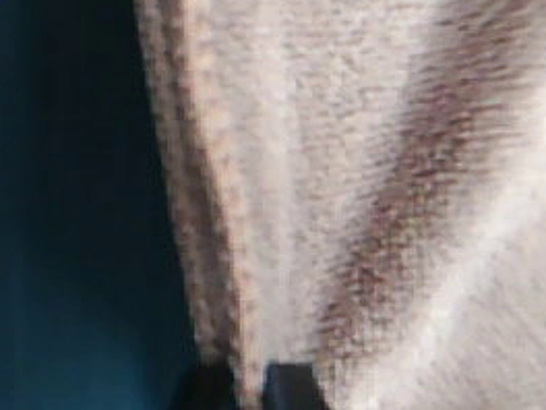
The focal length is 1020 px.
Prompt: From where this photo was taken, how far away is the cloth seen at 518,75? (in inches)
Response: 5.6 in.

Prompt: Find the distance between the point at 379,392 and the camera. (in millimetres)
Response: 142 mm.

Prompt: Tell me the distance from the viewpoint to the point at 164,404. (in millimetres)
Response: 139 mm.

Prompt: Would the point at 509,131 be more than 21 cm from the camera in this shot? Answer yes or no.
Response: No.

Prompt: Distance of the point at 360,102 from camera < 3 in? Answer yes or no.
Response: No.

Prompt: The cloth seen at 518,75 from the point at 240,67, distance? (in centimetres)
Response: 4.1 cm.

